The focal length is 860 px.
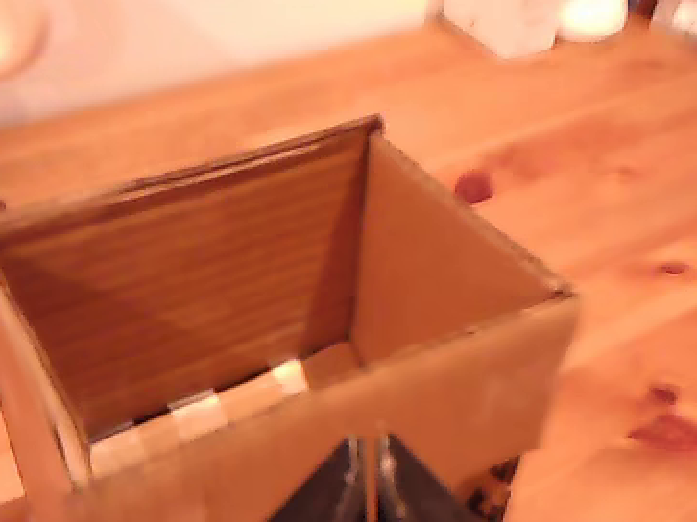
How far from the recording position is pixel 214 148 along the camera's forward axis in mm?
608

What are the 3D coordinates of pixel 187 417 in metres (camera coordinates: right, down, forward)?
(-0.066, 0.064, 0.351)

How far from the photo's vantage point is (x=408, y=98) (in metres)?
0.68

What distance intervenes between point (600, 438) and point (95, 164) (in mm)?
367

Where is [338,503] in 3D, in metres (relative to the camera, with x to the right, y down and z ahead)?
(-0.001, 0.029, 0.104)

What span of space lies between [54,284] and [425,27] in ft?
1.84

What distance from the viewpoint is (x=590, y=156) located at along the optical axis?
0.63 meters

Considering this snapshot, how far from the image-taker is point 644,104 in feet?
2.27

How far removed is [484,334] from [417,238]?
0.249 ft

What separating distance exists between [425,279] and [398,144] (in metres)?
0.33

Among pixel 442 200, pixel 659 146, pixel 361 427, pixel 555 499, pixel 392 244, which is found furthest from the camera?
pixel 659 146

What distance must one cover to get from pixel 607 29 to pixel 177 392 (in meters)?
0.56

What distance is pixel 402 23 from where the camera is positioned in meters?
0.76

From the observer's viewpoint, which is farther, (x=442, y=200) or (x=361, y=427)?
(x=442, y=200)

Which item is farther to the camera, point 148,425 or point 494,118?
point 494,118

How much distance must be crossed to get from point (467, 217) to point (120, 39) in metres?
0.42

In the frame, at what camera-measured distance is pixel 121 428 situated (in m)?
0.34

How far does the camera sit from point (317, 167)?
307 mm

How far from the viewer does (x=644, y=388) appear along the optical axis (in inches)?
18.23

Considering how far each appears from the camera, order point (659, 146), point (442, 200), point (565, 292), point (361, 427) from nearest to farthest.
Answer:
point (361, 427), point (565, 292), point (442, 200), point (659, 146)

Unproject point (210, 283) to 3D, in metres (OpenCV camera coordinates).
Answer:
(-0.051, 0.008, 0.317)

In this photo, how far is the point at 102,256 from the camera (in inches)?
11.05

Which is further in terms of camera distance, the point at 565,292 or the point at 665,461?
the point at 665,461
